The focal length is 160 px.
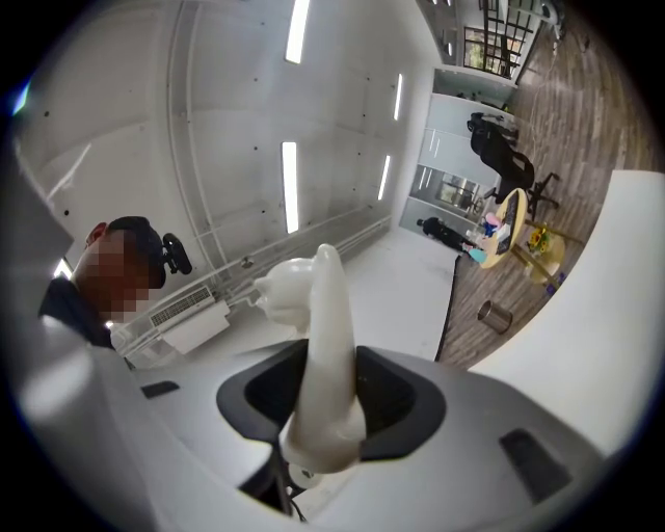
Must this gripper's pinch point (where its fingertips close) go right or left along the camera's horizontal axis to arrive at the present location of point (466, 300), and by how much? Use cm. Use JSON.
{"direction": "right", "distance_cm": 252.2}

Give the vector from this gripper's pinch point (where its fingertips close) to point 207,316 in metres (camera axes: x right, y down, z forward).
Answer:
(-1.650, 0.659, 1.612)

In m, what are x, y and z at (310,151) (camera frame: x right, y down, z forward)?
(-0.408, -2.241, 2.709)

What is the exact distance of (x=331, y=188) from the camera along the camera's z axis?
3781 millimetres

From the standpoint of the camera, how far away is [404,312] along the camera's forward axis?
278.6cm

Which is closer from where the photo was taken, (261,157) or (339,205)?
(261,157)

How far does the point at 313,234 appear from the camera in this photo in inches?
149.03

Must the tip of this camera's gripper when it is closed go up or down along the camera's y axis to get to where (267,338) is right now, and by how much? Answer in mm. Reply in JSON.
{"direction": "down", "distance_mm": 1122}

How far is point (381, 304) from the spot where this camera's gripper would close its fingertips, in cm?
306.5

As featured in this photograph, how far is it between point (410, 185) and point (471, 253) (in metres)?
4.470

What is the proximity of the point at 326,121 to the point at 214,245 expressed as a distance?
10.432 ft

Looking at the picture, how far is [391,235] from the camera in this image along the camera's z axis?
518.8cm

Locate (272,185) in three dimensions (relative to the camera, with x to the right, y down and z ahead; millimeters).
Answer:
(-1019, -1374, 2491)

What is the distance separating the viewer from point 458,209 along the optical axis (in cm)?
373.1

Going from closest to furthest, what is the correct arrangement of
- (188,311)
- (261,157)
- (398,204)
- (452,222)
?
1. (188,311)
2. (261,157)
3. (452,222)
4. (398,204)

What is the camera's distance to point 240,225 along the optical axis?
238.4 centimetres

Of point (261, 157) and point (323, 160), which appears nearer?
point (261, 157)

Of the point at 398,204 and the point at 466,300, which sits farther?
the point at 398,204

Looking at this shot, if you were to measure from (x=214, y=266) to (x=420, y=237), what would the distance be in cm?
579.7

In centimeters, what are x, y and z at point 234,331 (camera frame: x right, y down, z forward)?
(-158.3, 112.8, 220.9)

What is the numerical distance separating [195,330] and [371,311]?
282.0 cm

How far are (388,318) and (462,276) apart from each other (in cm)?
232.7

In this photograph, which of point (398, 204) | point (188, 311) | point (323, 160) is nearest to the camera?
point (188, 311)

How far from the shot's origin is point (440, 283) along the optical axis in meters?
3.472

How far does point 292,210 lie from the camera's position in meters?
2.068

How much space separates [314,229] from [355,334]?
8.346 feet

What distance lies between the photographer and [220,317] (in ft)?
6.232
